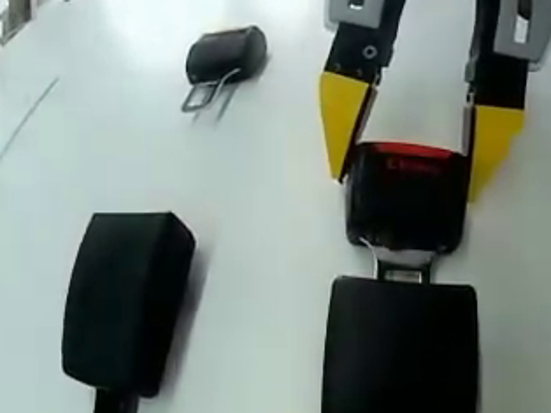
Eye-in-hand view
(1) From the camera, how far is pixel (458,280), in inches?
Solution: It's roughly 5.2in from the lens.
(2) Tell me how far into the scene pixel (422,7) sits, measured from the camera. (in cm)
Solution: Depth: 28.1cm.
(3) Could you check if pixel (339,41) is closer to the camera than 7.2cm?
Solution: no
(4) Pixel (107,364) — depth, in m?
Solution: Depth: 0.122m.
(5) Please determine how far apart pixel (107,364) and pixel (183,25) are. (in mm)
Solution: About 313mm apart.
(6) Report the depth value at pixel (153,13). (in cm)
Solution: It's about 38.2cm away.
